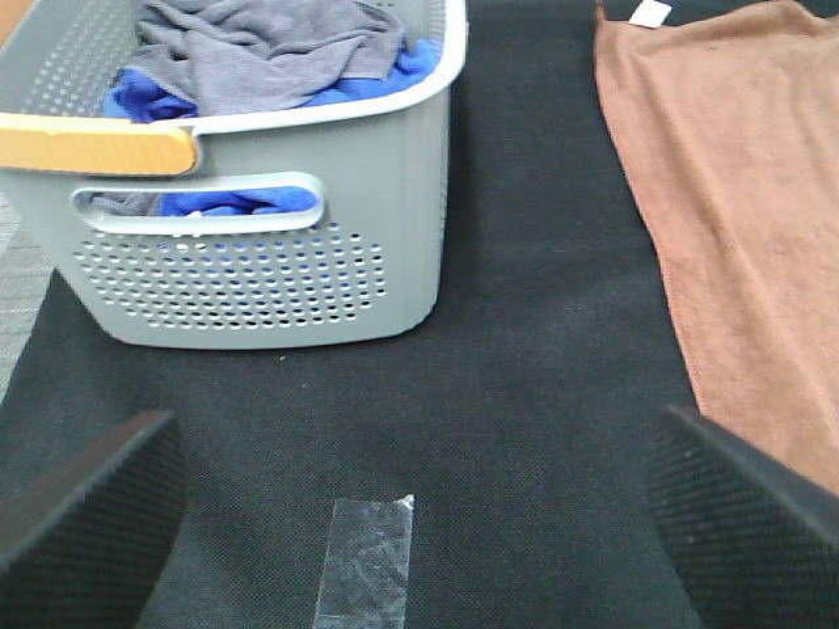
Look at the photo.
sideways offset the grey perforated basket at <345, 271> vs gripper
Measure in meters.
Left: 0.037 m

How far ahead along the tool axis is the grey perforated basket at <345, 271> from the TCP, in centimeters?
24.5 cm

